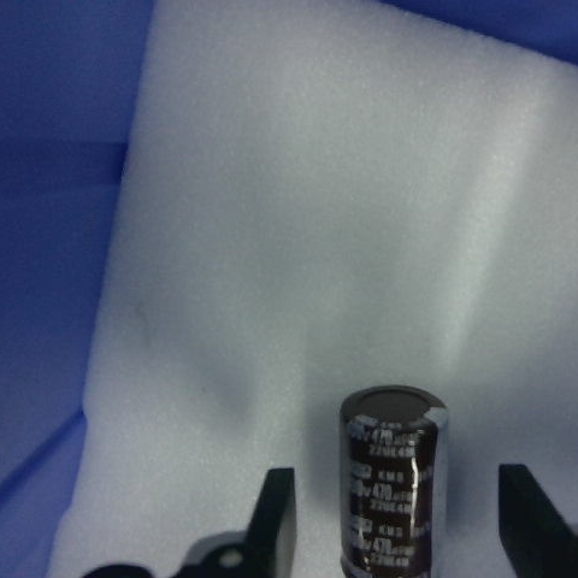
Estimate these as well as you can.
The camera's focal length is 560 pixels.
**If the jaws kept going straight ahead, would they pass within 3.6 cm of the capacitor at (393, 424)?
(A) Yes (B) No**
A

